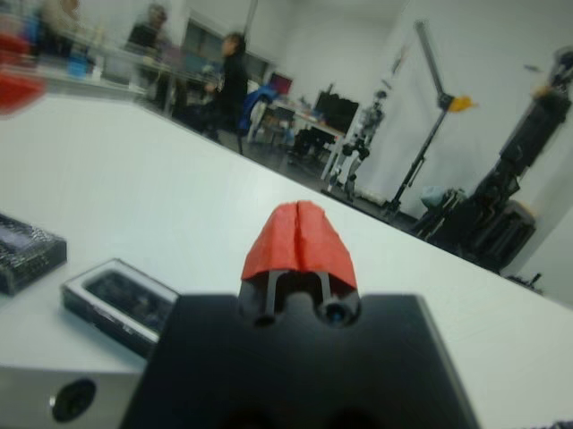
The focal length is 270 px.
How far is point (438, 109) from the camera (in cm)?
284.8
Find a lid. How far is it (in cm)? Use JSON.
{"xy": [26, 251], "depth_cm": 20.3}
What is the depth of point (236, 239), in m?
0.37
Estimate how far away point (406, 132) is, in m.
3.04
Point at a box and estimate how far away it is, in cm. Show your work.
Location: (120, 300)
Endpoints: (100, 329), (137, 270)
Apparent size = √((137 - 100)² + (329 - 270)²) = 70 px
True size ≈ 5.3 cm
Depth = focal length × true size / apparent size = 270 × 5.3 / 70 = 20.4 cm
